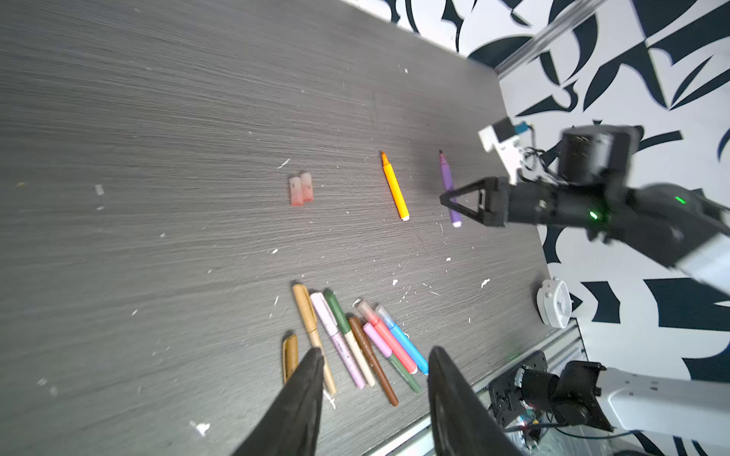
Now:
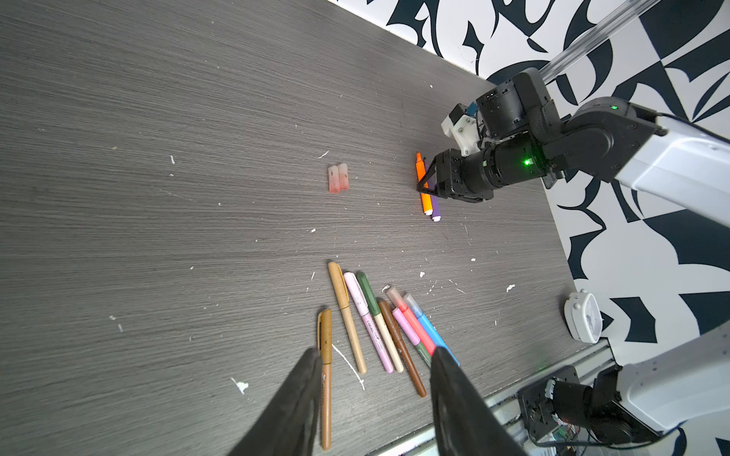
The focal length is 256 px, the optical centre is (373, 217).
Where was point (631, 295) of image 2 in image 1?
[600, 280]
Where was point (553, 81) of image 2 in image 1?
[537, 58]
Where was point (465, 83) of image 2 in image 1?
[445, 64]
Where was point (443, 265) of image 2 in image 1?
[417, 270]
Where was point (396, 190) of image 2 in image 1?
[367, 195]
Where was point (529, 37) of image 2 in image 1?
[513, 9]
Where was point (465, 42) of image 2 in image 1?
[444, 17]
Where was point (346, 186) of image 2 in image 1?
[310, 198]
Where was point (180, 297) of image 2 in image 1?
[123, 347]
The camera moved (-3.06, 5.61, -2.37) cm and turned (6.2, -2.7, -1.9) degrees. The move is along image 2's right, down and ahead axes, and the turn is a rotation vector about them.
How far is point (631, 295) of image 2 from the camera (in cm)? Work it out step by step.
Same point in image 1: (600, 280)
Lens distortion: small
Corrected for the turn = (600, 280) rotated by (-6.2, 2.7, 1.9) degrees = (629, 322)
Disparity in y = 322 - 295 = 27 px
Pixels from centre = 322 - 217 = 105 px
Depth = (focal length · move down - pixels from centre · move ahead) / disparity = (256 · 5.61 - 105 · (-2.37)) / 27 = (1436.16 - (-248.85)) / 27 = 1685.01 / 27 = 62.4 cm
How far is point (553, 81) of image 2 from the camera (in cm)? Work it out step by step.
Same point in image 1: (537, 58)
Lens distortion: small, but non-square pixels can throw off triangulation
Depth by eye ≈ 79.7 cm
